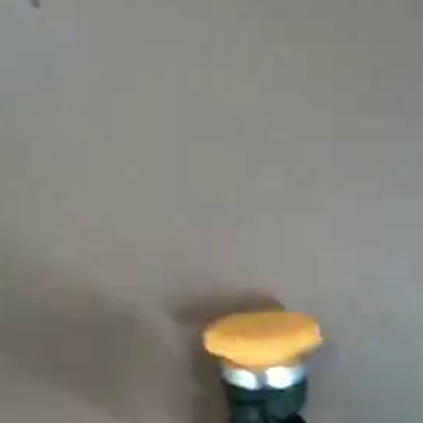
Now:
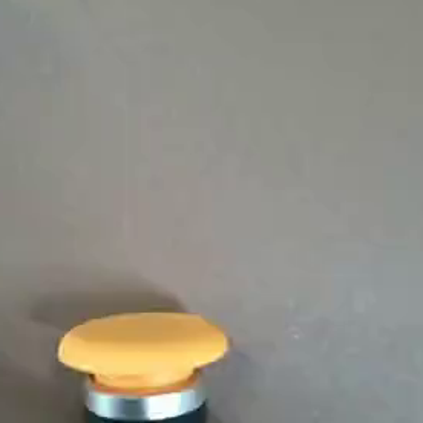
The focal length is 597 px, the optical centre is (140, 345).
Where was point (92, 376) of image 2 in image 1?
[225, 357]
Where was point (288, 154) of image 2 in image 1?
[345, 195]
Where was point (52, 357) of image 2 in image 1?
[192, 344]
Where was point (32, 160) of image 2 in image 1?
[170, 211]
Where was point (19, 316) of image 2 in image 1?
[162, 316]
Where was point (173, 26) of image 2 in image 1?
[264, 116]
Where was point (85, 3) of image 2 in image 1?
[204, 105]
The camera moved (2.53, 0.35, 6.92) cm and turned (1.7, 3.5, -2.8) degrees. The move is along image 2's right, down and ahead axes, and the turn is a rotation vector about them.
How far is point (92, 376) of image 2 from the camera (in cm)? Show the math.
Same point in image 1: (225, 357)
Lens distortion: small
Without the rotation = (225, 357) rotated by (-1.7, -3.5, 2.8) degrees = (187, 378)
Disparity in x = 187 - 92 = 95 px
Pixels from centre = 187 - 140 = 47 px
Depth = (focal length · move right - pixels from centre · move ahead) / disparity = (597 · 2.53 - 47 · 6.92) / 95 = (1510.41 - 325.24) / 95 = 1185.17 / 95 = 12.5 cm
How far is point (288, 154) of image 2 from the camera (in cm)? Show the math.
Same point in image 1: (345, 195)
Lens distortion: small
Without the rotation = (345, 195) rotated by (-1.7, -3.5, 2.8) degrees = (310, 225)
Disparity in y = 225 - 154 = 71 px
Pixels from centre = 225 - 345 = -120 px
Depth = (focal length · move down - pixels from centre · move ahead) / disparity = (597 · 0.35 - (-120) · 6.92) / 71 = (208.95 - (-830.4)) / 71 = 1039.35 / 71 = 14.6 cm
